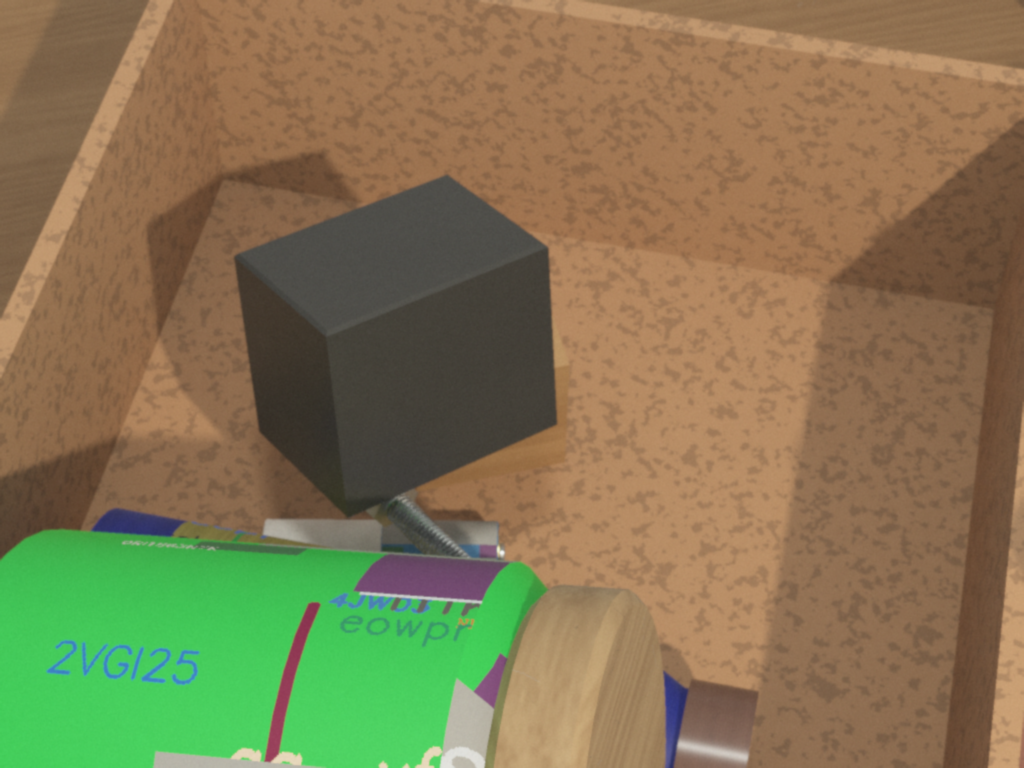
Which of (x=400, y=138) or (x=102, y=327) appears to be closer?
(x=102, y=327)

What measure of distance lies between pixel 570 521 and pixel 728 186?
0.290 feet

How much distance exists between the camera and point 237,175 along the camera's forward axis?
1.814 ft

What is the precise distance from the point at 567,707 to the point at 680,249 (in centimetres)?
23.2

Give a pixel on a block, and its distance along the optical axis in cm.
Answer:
[399, 341], 40.6 cm

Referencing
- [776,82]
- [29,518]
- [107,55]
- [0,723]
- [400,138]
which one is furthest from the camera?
[107,55]

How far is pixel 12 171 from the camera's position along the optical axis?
0.563m

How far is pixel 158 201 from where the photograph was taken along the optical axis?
0.505 m

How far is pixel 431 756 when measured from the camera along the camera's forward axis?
1.052ft

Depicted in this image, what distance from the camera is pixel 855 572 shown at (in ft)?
1.593

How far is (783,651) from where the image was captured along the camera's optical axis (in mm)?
473

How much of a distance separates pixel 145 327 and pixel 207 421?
26mm

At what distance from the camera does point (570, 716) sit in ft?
1.059

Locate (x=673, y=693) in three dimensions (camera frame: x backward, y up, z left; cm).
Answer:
(-42.1, -5.8, -3.0)

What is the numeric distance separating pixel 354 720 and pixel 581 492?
17.8 centimetres

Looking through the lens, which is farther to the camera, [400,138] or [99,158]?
[400,138]

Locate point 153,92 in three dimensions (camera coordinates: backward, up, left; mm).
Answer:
(-487, 63, 78)

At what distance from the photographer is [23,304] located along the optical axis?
0.436m
